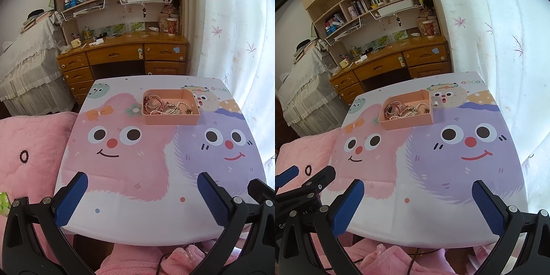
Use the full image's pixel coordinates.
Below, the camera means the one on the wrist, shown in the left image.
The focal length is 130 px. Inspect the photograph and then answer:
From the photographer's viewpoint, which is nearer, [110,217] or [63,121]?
[110,217]

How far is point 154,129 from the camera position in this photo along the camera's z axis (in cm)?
40.0

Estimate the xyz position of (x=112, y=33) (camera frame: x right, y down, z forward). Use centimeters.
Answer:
(-29.5, -117.5, 111.0)

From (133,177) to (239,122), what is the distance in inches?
16.83

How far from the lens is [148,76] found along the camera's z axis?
576mm

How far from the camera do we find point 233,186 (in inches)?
10.53

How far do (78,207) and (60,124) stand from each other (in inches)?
20.52

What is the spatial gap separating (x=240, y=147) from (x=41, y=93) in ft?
5.651

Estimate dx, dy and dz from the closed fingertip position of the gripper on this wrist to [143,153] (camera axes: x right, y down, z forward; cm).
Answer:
(1.0, 1.6, 22.8)

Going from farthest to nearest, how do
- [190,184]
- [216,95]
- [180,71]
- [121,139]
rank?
1. [180,71]
2. [216,95]
3. [121,139]
4. [190,184]

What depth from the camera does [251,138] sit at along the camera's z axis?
0.334 meters

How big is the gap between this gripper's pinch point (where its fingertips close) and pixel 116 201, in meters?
0.217

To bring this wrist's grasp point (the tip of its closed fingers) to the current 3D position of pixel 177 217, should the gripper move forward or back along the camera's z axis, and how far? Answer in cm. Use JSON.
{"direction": "forward", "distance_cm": 12.4}

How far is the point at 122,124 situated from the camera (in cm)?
42.6

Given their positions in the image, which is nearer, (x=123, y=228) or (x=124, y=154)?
(x=123, y=228)

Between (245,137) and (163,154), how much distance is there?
1.016 ft

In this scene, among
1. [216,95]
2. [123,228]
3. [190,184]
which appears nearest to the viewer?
[123,228]

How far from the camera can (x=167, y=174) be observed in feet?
1.046

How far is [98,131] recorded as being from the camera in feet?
1.378

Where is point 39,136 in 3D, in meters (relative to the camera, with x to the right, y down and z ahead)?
(-0.582, -0.002, 0.615)

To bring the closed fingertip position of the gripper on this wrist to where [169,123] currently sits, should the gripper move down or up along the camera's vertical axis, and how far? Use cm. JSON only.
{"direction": "up", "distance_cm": 7.4}

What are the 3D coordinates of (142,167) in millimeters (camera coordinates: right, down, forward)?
(13, 80, 337)

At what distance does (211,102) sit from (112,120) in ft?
1.261

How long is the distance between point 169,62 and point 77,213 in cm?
110.0

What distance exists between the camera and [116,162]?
0.353 metres

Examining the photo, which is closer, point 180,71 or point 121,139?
point 121,139

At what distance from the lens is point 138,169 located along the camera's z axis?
0.336 m
